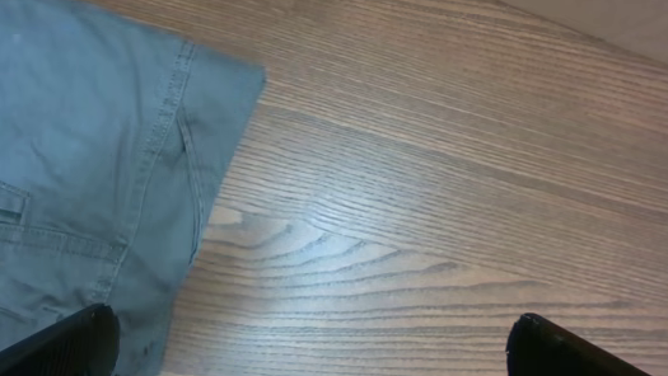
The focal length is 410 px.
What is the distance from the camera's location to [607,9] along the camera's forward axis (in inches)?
15.02

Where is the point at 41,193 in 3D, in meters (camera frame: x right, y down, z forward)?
(-0.182, 0.004, 0.248)

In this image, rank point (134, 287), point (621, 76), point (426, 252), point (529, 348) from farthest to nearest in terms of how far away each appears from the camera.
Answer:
point (621, 76) > point (426, 252) > point (134, 287) > point (529, 348)

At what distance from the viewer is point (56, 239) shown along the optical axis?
248 mm

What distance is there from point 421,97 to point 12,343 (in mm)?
352

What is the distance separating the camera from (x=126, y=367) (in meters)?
0.266

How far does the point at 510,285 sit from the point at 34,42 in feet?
1.340

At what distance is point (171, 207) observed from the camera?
262mm

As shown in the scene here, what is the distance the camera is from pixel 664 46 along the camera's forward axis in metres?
0.419

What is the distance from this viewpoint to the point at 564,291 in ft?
1.270

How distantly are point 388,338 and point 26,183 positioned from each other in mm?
281

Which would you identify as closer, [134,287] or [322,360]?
[134,287]

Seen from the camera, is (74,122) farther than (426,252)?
No

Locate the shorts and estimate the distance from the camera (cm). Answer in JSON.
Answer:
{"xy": [36, 144], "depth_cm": 24.8}

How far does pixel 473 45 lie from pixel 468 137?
0.297 ft

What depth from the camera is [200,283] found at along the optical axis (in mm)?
304

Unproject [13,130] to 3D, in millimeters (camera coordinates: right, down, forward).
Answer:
(-198, -36, 244)

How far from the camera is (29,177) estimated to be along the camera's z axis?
0.246 metres
